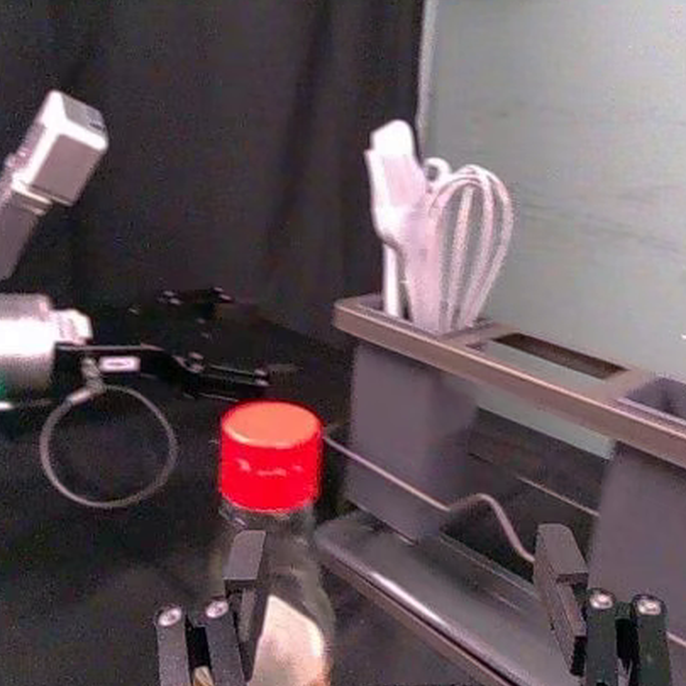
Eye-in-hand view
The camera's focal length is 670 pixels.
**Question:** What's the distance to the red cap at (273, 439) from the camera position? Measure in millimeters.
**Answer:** The red cap at (273, 439) sits about 189 millimeters away.

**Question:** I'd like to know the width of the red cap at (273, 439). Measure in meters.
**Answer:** My estimate is 0.028 meters.

